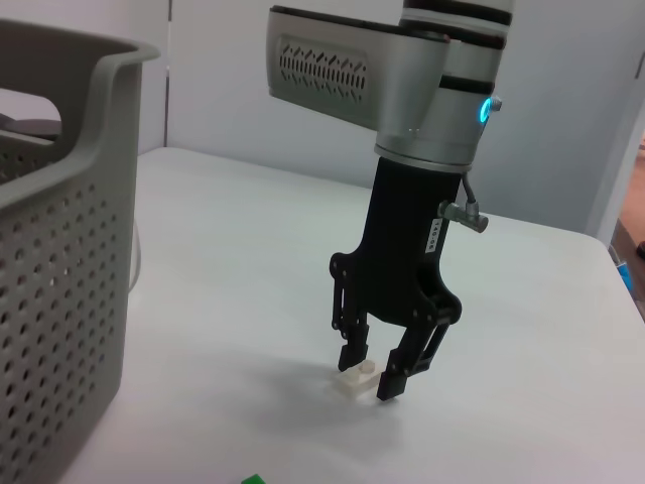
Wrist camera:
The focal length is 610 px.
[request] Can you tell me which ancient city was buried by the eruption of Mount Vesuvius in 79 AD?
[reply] Pompeii was buried by that eruption, along with nearby towns such as Herculaneum.
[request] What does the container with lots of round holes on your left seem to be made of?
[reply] It seems to be made of grey plastic.
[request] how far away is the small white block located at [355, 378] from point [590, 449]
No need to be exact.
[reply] 0.15 meters.
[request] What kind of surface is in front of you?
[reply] A smooth white tabletop.
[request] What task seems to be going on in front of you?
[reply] A robot arm's gripper seems to be picking up or putting down a small pale object.
